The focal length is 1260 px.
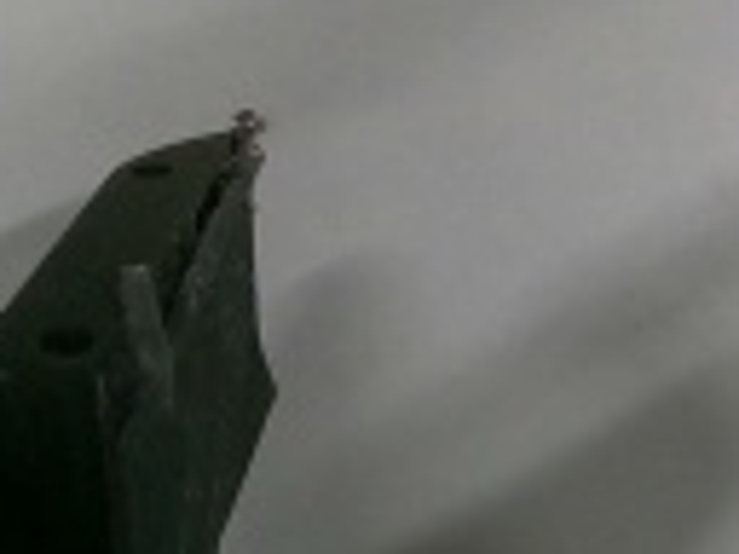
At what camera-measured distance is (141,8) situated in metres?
0.127

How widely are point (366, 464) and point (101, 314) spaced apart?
0.049 meters

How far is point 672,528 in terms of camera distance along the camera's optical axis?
0.381 ft

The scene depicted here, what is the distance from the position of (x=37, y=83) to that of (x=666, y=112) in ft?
0.209

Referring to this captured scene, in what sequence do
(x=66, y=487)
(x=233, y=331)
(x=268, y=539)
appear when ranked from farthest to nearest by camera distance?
(x=268, y=539) > (x=233, y=331) > (x=66, y=487)

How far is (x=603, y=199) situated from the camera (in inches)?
4.95

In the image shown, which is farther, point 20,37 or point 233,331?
point 20,37

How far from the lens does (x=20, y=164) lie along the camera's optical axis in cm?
12.1

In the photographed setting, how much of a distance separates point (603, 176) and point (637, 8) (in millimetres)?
21

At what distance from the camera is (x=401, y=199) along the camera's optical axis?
12.4cm

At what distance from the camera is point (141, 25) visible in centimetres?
12.7

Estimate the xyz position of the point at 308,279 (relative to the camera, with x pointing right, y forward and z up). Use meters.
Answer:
(-0.005, 0.120, 0.000)

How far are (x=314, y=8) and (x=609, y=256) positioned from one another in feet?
0.130

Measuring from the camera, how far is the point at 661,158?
12.8 cm

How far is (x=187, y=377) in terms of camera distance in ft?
0.256

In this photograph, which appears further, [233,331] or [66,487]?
[233,331]

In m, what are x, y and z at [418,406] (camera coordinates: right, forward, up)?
(0.005, 0.118, -0.012)

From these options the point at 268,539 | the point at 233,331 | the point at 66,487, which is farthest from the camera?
the point at 268,539

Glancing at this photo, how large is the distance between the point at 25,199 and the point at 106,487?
0.193 ft

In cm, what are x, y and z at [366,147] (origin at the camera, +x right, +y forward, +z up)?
(0.0, 12.5, 1.3)

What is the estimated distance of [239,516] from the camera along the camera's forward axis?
11.3 centimetres

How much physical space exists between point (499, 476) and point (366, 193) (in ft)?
0.098

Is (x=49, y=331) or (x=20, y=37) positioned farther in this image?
(x=20, y=37)
